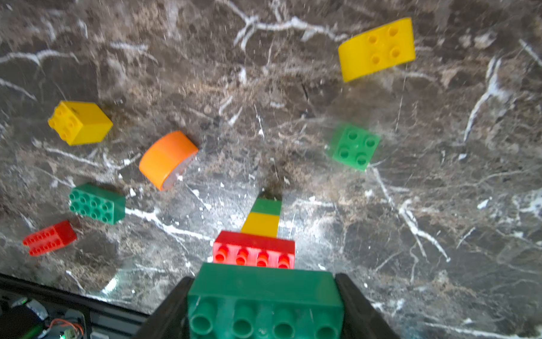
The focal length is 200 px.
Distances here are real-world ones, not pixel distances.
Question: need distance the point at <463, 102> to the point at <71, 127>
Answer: roughly 40.0 centimetres

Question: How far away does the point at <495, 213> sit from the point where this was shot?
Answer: roughly 21.6 centimetres

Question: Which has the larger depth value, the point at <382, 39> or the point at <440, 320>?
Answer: the point at <440, 320>

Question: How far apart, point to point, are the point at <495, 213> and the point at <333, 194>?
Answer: roughly 16.5 centimetres

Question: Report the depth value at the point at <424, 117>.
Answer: roughly 20.5 centimetres

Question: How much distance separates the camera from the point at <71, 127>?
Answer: roughly 21.1 centimetres

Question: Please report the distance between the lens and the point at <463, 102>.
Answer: roughly 19.8 centimetres

